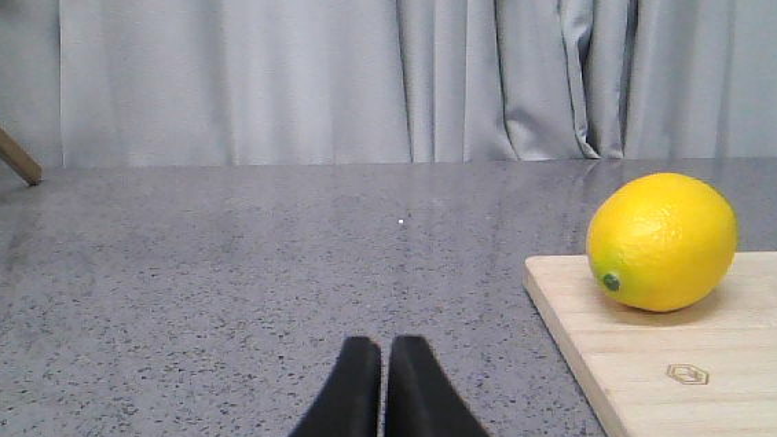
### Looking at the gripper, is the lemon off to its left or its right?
Right, no doubt.

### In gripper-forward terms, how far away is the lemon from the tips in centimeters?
19.7 cm more.

